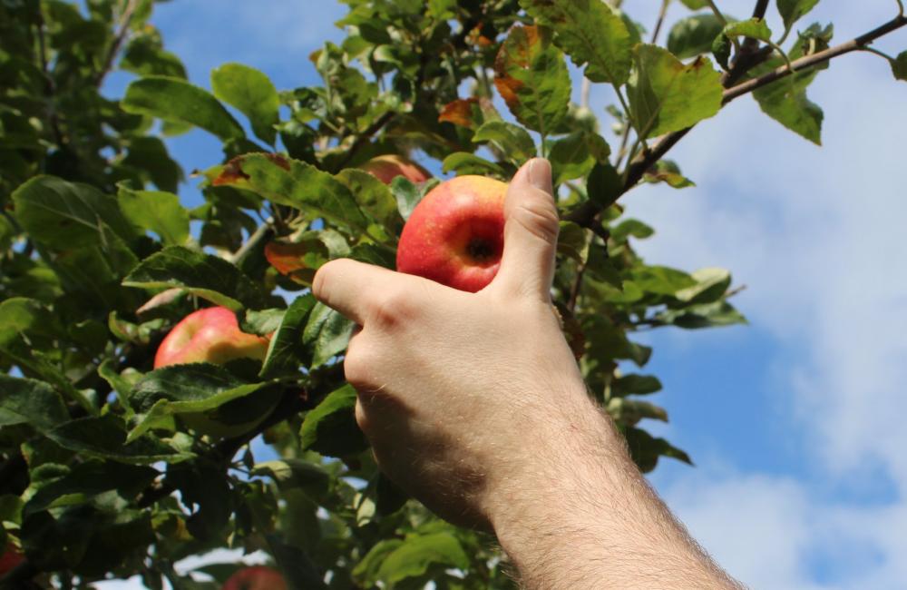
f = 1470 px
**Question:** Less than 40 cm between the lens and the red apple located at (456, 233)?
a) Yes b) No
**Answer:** b

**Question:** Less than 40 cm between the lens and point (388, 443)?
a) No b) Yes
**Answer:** a

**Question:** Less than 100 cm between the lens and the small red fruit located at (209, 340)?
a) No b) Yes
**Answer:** b

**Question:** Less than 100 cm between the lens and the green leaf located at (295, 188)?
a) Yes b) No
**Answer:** a

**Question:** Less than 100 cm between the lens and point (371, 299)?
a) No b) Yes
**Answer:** b

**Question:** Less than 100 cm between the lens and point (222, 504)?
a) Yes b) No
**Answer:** a

